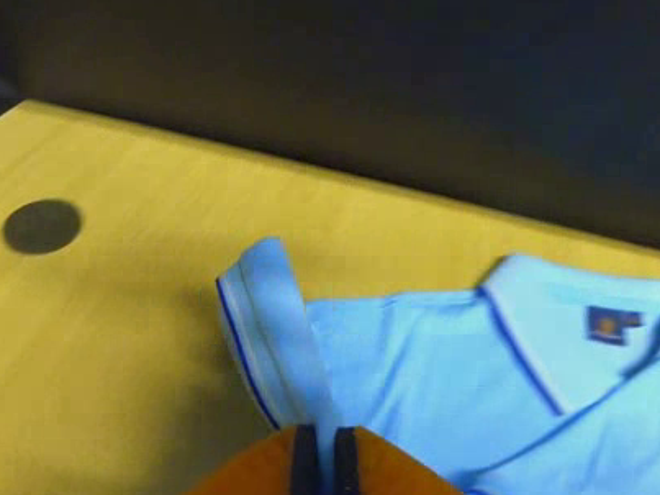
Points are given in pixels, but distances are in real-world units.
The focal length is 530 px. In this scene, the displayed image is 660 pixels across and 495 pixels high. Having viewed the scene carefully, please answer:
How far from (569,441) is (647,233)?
0.621ft

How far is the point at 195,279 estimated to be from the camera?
0.284 metres

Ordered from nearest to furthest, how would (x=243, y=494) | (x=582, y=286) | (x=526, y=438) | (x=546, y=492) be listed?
(x=243, y=494), (x=546, y=492), (x=526, y=438), (x=582, y=286)

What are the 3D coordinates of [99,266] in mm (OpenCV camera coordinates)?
(-132, 14, 281)

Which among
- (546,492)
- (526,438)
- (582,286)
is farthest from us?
(582,286)

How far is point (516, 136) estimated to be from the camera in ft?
0.907

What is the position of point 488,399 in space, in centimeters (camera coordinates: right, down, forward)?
(7.9, 8.8, 24.6)

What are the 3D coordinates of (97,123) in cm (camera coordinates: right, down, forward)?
(-18.7, -10.9, 37.9)

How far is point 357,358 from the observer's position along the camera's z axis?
26.0cm

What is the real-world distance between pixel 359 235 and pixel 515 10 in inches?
7.01

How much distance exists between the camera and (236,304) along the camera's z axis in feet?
0.661

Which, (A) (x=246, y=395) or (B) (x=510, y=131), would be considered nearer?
(A) (x=246, y=395)

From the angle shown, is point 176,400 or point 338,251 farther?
point 338,251

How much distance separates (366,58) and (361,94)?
0.094 ft

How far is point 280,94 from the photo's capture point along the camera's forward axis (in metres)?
0.295

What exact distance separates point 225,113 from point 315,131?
0.203ft

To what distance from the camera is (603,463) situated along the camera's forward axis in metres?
0.204

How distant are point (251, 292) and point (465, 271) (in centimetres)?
16.0

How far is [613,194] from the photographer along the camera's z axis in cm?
29.5

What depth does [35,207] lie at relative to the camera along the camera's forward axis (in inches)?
12.11

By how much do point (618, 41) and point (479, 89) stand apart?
3.12 inches

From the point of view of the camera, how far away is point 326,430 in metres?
0.156

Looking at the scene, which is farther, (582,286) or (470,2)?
(582,286)
